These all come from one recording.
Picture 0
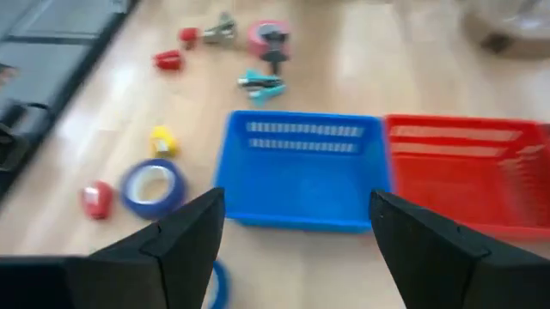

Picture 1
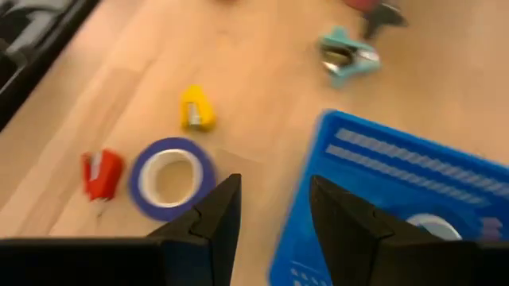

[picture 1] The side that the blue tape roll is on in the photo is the left.
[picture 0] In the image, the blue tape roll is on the left.
